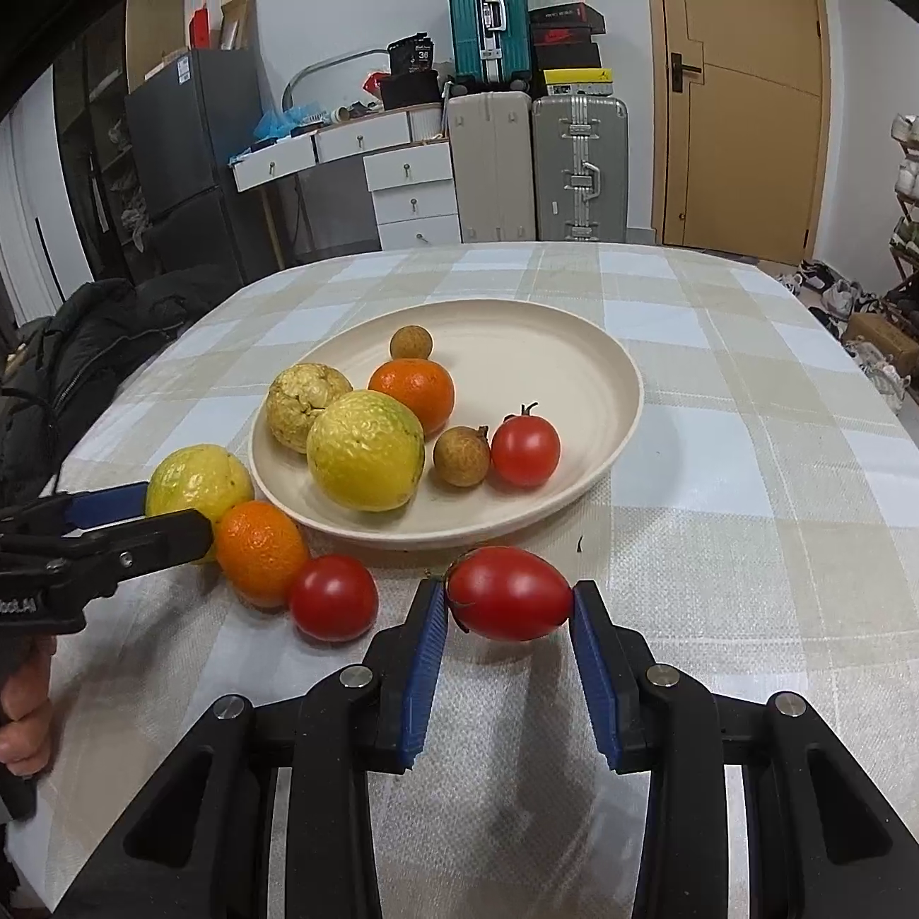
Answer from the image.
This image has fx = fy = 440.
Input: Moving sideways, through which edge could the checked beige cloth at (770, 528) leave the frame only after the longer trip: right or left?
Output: left
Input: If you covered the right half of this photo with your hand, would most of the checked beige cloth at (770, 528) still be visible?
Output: no
